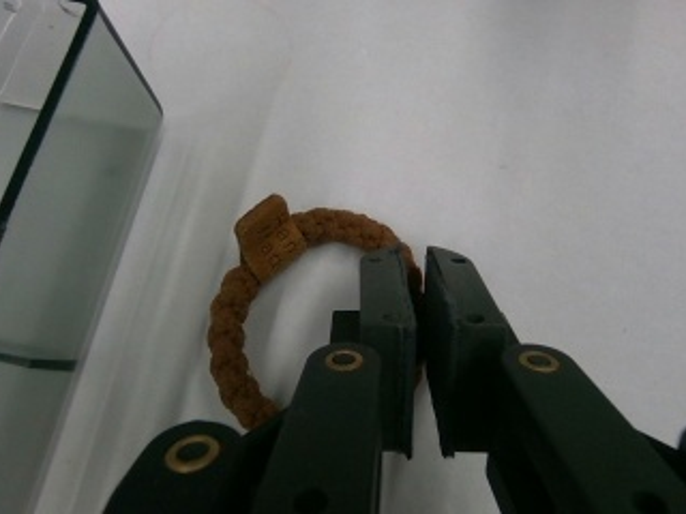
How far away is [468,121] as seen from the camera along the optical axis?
0.413 ft

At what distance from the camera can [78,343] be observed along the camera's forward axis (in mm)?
103

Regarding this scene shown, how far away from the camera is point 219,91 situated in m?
0.13

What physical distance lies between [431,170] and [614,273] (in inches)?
2.10

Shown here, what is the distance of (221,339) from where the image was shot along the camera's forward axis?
103mm

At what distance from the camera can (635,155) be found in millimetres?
122

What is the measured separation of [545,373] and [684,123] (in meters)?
0.11

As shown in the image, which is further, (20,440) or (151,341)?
(151,341)

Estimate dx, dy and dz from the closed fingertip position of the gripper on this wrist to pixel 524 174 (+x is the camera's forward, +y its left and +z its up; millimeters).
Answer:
(9, -32, 30)

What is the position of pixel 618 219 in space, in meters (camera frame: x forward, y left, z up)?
(0.118, -0.073, 0.010)

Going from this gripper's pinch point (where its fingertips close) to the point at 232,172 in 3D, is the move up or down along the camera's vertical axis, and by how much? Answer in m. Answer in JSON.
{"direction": "up", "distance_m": 0.030}

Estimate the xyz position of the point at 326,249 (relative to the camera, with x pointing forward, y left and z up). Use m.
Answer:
(0.117, 0.004, 0.002)

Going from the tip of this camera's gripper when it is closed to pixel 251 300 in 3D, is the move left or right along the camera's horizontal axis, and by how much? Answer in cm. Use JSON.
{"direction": "left", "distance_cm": 3.7}

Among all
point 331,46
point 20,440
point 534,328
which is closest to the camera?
point 20,440

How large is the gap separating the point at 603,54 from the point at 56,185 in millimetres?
142

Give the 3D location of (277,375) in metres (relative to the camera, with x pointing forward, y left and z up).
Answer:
(0.109, 0.015, -0.028)

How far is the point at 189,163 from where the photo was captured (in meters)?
0.12

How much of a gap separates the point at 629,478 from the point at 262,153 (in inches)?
4.16

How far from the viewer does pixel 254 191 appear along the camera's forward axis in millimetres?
121

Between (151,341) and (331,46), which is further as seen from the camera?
(331,46)

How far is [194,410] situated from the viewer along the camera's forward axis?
0.351ft

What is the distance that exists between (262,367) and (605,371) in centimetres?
8.2

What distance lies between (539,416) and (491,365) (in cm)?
1.6

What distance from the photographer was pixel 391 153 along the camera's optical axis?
12.3 centimetres

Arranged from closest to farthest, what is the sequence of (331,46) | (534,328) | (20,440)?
(20,440)
(534,328)
(331,46)

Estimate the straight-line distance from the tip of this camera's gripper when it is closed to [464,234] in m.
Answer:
0.02

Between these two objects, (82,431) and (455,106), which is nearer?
(82,431)
